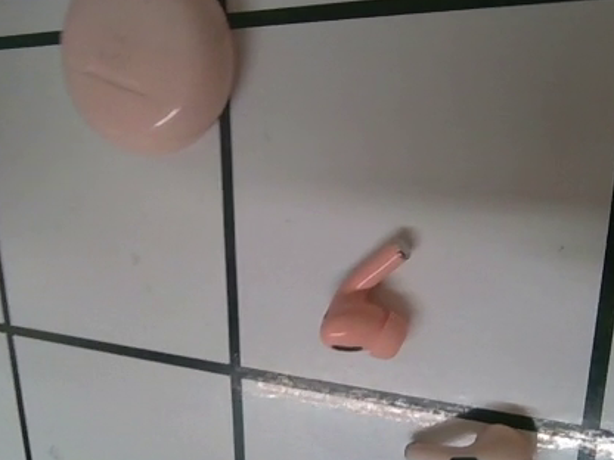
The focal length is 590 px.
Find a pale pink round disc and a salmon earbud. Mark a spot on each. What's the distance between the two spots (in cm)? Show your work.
Pale pink round disc: pixel (146, 52), depth ≈ 14.3 cm
Salmon earbud: pixel (365, 314), depth ≈ 14.7 cm
Offset across the image ≈ 8.4 cm
Depth offset = 14.7 - 14.3 = 0.4 cm
Total distance = sqrt(offset across the image^2 + depth offset^2) = sqrt(8.4^2 + 0.4^2) = 8.4 cm
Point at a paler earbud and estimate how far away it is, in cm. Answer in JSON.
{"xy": [468, 447], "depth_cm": 14.8}
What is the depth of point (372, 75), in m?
0.14
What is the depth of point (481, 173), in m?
0.14
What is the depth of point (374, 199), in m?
0.15
